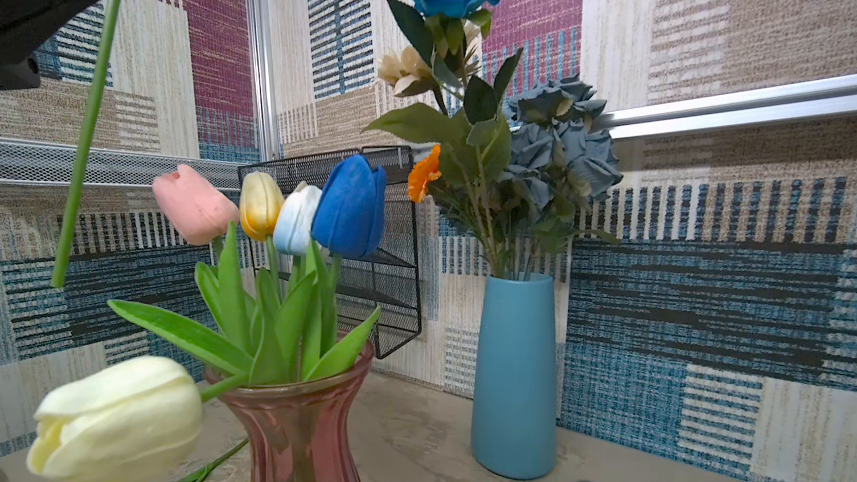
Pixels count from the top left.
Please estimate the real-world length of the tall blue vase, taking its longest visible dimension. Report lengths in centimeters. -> around 21.1 cm
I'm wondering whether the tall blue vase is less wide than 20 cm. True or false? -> True
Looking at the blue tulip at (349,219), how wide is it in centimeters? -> Something like 3.1 cm.
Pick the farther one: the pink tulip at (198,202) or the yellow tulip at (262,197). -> The yellow tulip is more distant.
